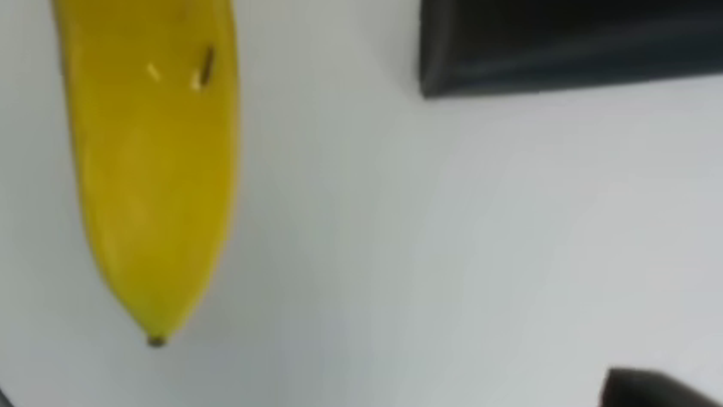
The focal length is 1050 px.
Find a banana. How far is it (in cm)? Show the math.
Location: (150, 93)
Edges: (63, 77), (235, 45)
Size in the image = sqrt((235 - 63)^2 + (77 - 45)^2) = 175 px
Physical size: about 5.8 cm
Depth = focal length * physical size / size in the image = 1050 * 5.8 / 175 = 34.8 cm
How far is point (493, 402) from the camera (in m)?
0.367
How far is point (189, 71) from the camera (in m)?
0.342
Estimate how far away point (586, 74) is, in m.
0.329
